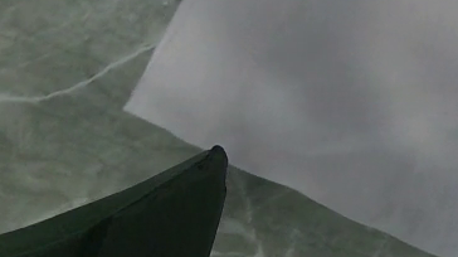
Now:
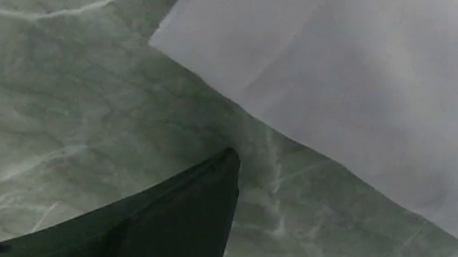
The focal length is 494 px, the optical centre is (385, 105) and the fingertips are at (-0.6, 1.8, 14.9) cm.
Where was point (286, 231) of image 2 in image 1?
[265, 255]
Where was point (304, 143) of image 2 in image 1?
[266, 177]
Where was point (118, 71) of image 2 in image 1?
[105, 134]
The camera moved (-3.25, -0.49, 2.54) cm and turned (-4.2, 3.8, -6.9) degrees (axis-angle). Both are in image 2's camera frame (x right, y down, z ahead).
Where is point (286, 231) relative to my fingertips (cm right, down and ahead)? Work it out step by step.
Same point in image 1: (265, 255)
Lens distortion: small
Without the rotation = (265, 255) rotated by (4.2, -3.8, 6.9) degrees = (217, 201)
Shift in x = 217 − 286 = -69 px
Pixels from centre = 217 − 385 = -168 px
Depth = (focal length × move right − pixels from centre × move ahead) / shift = (494 × (-3.25) − (-168) × 2.54) / (-69) = (-1605.5 − (-426.72)) / (-69) = -1178.78 / (-69) = 17.1 cm
Right of the camera = (x − centre x) × depth / focal length = (286 − 385) × 17.1 / 494 = -3.4 cm
Down from the camera = (y − centre y) × depth / focal length = (231 − 105) × 17.1 / 494 = 4.4 cm
From the fingertips = (right, down, depth) − fingertips = (-3.4, 4.4, 17.1) − (-0.6, 1.8, 14.9) = (-2.8, 2.6, 2.2) cm
Would closing now pinch that exact spot? no
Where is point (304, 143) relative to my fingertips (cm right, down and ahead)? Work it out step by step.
Same point in image 1: (266, 177)
Lens distortion: small
Without the rotation = (266, 177) rotated by (4.2, -3.8, 6.9) degrees = (226, 124)
Shift in x = 226 − 304 = -78 px
Pixels from centre = 226 − 385 = -159 px
Depth = (focal length × move right − pixels from centre × move ahead) / shift = (494 × (-3.25) − (-159) × 2.54) / (-78) = (-1605.5 − (-403.86)) / (-78) = -1201.64 / (-78) = 15.4 cm
Right of the camera = (x − centre x) × depth / focal length = (304 − 385) × 15.4 / 494 = -2.5 cm
Down from the camera = (y − centre y) × depth / focal length = (143 − 105) × 15.4 / 494 = 1.2 cm
From the fingertips = (right, down, depth) − fingertips = (-2.5, 1.2, 15.4) − (-0.6, 1.8, 14.9) = (-1.9, -0.6, 0.5) cm
Would closing now pinch that exact spot? maybe
